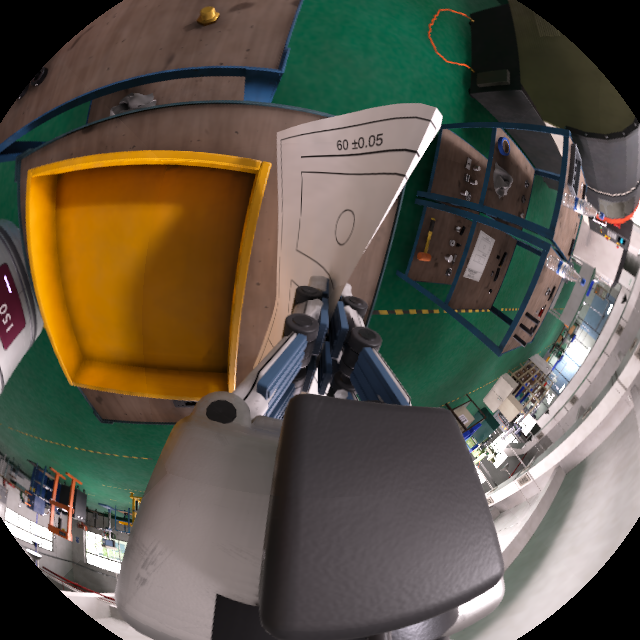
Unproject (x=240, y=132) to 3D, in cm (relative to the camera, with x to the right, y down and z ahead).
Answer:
(-9.9, -23.3, 20.0)

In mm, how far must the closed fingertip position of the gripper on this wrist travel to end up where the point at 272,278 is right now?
203

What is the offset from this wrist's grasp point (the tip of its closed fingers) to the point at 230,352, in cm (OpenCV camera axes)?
(-12.7, 4.5, 14.8)

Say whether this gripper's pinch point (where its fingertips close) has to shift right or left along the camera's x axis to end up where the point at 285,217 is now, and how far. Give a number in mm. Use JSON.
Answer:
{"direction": "left", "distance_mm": 35}

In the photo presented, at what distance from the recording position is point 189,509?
26mm

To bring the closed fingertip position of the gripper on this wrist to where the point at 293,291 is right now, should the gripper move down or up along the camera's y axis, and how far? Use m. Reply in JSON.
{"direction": "up", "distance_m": 0.027}

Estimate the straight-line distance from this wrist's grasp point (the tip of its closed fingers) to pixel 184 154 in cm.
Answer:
21.1

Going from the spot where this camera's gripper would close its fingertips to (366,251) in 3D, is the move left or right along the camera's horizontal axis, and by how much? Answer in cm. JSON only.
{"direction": "right", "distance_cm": 7.4}

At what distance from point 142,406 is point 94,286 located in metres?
0.296

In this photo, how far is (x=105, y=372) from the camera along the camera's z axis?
0.895 ft

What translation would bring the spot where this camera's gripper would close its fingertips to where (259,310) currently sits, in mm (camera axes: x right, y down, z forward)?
(-98, -15, 201)

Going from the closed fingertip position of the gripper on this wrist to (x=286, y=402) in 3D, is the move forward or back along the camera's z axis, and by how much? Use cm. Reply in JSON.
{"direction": "back", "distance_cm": 5.6}

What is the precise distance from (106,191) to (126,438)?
2.966m

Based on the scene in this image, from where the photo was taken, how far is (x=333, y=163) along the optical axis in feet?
0.429

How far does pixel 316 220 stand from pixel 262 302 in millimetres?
205

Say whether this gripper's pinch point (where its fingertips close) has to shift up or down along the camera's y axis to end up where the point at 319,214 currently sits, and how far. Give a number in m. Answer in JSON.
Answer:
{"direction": "up", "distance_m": 0.082}

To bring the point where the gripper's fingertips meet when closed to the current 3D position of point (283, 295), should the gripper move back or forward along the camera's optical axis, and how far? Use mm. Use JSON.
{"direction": "forward", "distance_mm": 89}

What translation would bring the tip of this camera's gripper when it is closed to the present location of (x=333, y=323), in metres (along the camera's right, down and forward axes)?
(0.005, 0.002, -0.032)

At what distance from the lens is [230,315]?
334 millimetres

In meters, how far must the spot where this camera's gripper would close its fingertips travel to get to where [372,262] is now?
0.255
